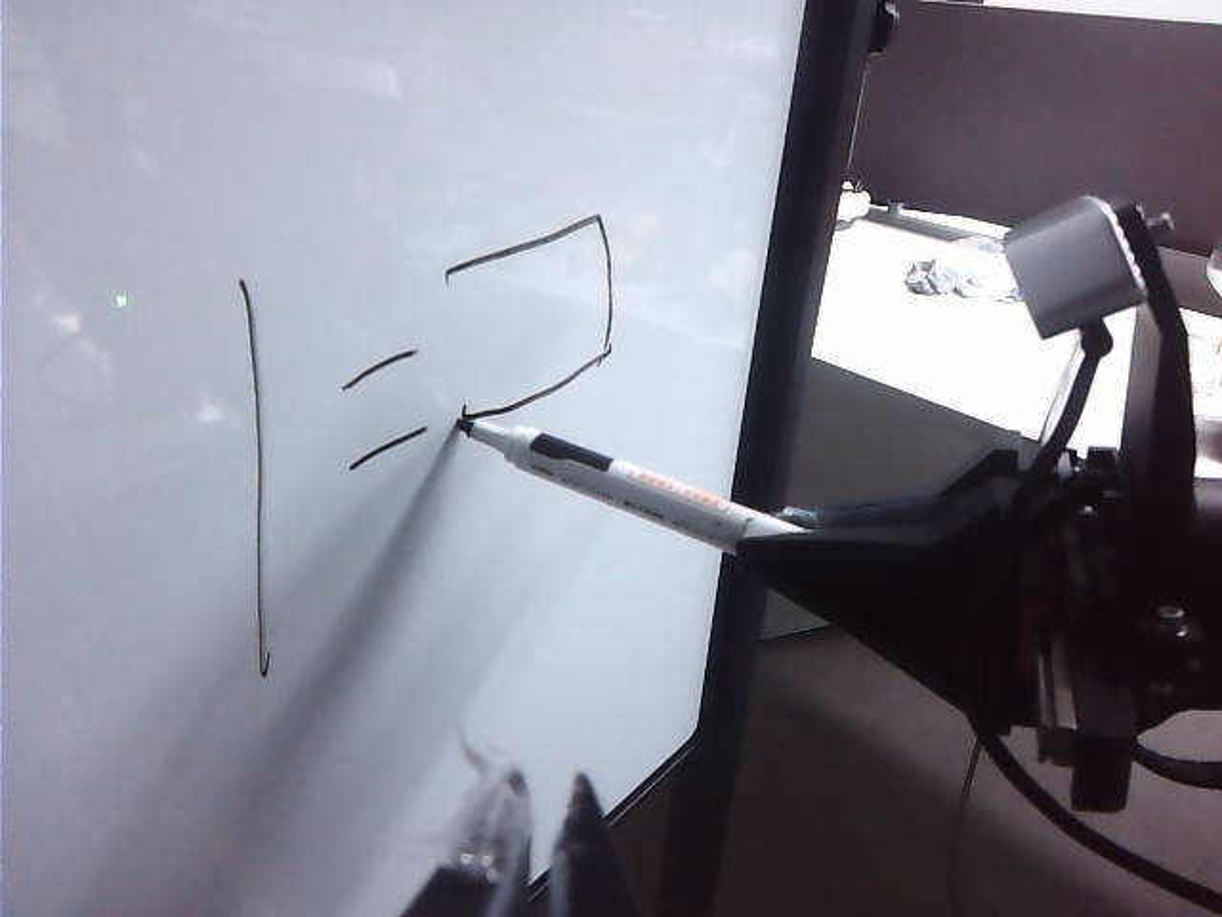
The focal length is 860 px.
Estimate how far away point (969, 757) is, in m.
1.45
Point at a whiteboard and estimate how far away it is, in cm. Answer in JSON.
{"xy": [319, 153], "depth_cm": 22.9}
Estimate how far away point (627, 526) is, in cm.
41.4
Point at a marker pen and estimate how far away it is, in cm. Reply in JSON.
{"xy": [690, 511], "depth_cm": 27.1}
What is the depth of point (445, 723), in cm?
35.9
